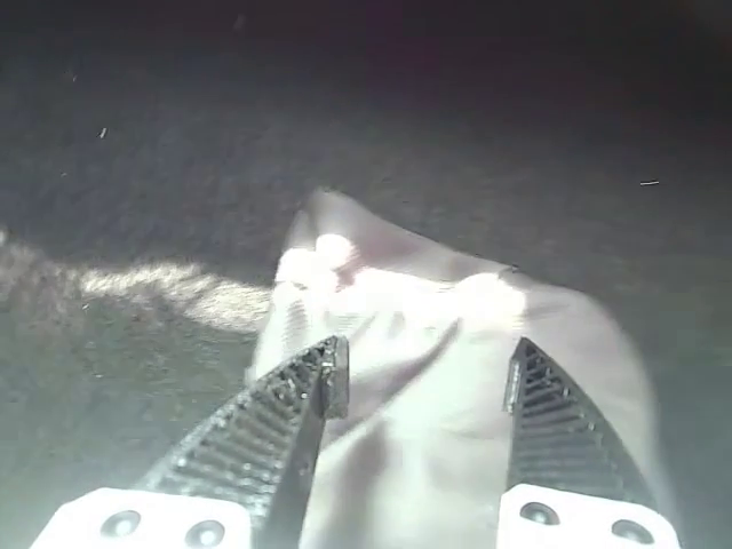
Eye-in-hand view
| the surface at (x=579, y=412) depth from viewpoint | 10 centimetres |
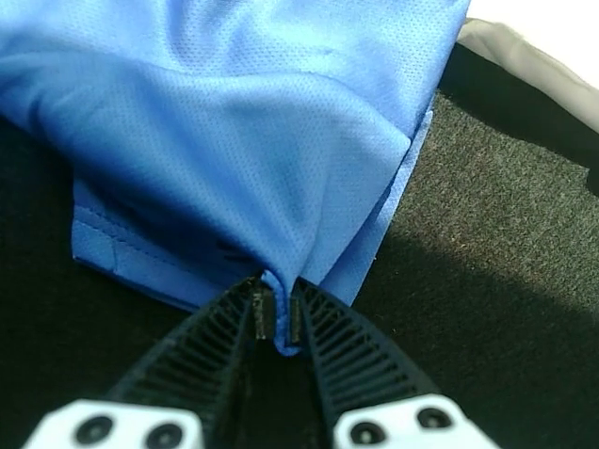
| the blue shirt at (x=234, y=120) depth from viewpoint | 13 centimetres |
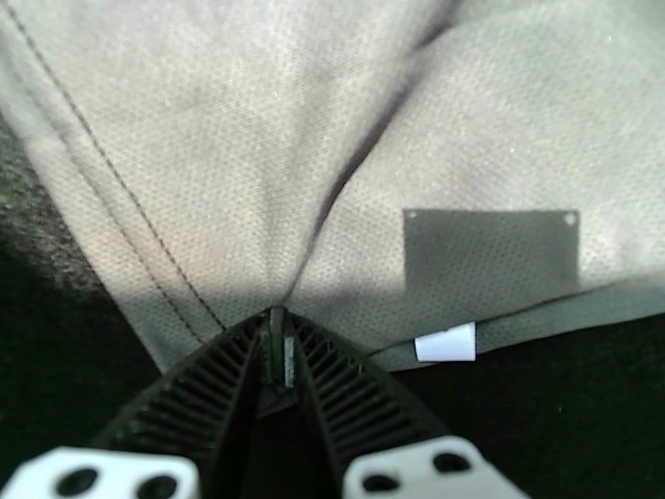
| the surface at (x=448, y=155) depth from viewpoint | 13 centimetres |
